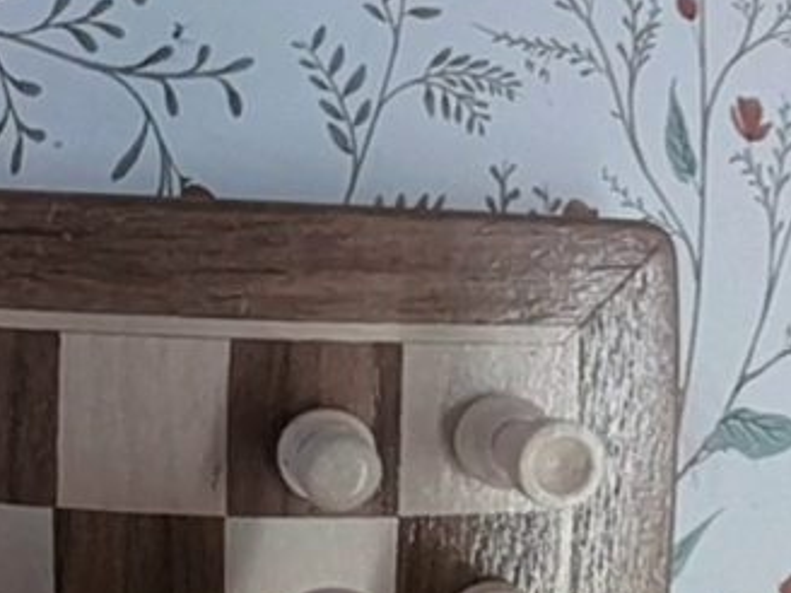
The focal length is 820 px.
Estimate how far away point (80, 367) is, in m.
0.134
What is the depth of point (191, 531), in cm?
13.2
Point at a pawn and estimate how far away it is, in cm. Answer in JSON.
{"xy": [512, 447], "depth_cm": 11.7}
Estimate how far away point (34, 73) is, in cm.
16.6
